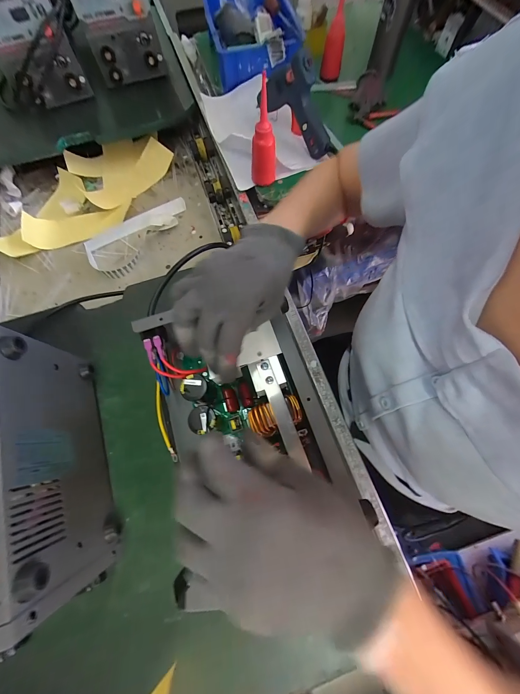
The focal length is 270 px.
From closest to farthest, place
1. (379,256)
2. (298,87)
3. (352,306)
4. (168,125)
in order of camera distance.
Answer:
(298,87) < (168,125) < (379,256) < (352,306)

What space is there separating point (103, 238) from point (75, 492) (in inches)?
21.34

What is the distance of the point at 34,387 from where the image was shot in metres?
0.303

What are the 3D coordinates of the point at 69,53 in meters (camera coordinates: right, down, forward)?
(-0.443, -0.682, 0.618)

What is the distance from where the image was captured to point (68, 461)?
0.306 metres

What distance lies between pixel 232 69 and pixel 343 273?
0.585 m

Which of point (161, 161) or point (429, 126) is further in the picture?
point (161, 161)

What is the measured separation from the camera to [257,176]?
538 mm

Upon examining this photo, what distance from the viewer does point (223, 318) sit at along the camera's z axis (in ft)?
0.709

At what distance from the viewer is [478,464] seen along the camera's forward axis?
0.196 m

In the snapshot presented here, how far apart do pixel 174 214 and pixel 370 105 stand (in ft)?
1.682

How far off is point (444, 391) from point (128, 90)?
997 millimetres

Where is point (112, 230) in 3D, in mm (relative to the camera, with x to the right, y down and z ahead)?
(-350, -276, 631)

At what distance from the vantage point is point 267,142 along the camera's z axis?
18.84 inches

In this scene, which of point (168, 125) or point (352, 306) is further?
point (352, 306)

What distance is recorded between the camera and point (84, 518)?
32.4 cm

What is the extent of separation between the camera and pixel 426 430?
22.6 cm

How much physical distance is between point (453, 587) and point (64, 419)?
1.224 m

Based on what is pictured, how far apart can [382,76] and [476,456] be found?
82.5 centimetres

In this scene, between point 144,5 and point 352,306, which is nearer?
point 144,5

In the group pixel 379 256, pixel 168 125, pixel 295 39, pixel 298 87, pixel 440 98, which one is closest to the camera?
pixel 440 98

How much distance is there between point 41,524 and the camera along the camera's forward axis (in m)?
0.287

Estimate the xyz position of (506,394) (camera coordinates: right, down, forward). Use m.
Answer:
(0.161, 0.031, 0.173)
